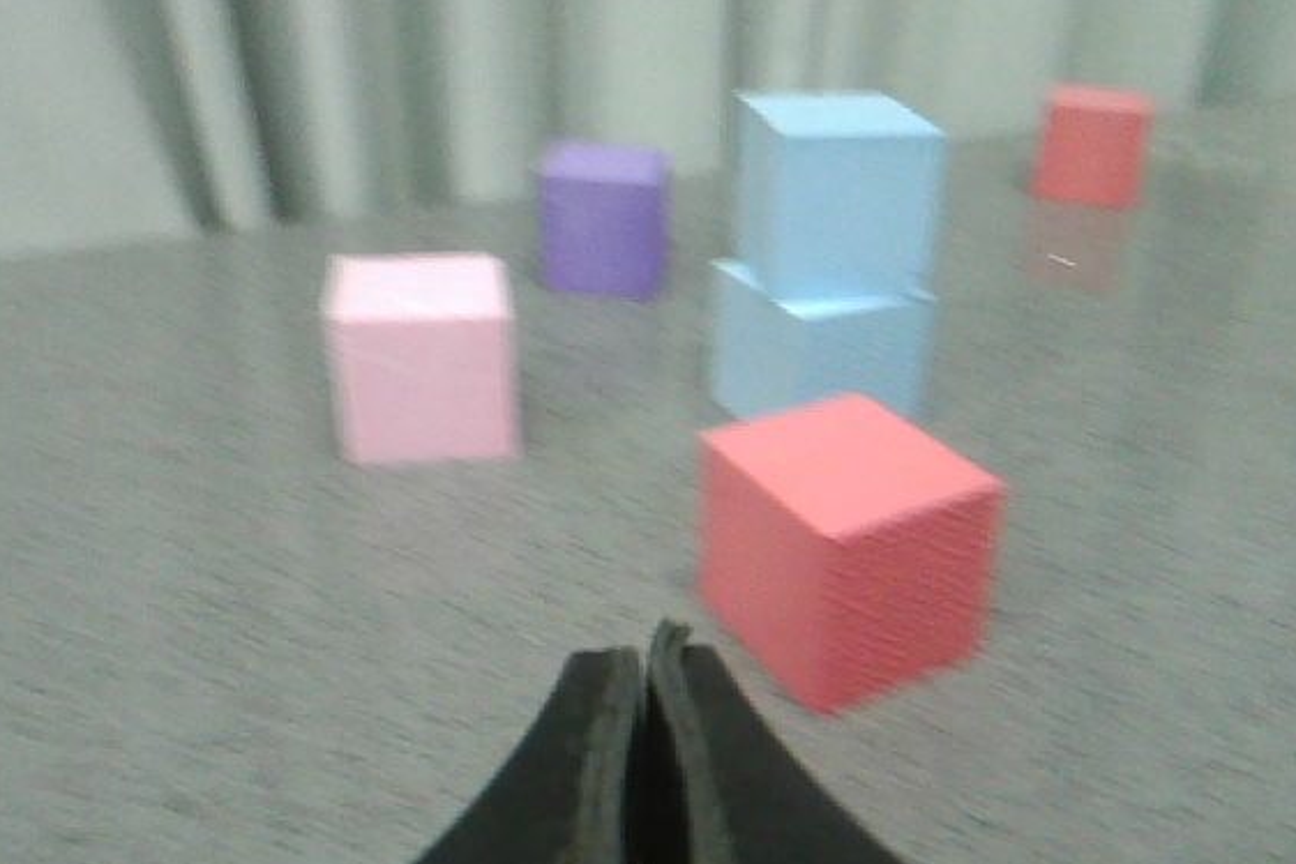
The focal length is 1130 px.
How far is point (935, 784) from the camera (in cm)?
29.6
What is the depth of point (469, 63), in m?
0.684
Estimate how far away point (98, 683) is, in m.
0.325
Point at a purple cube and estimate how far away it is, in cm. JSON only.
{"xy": [605, 194], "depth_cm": 55.5}
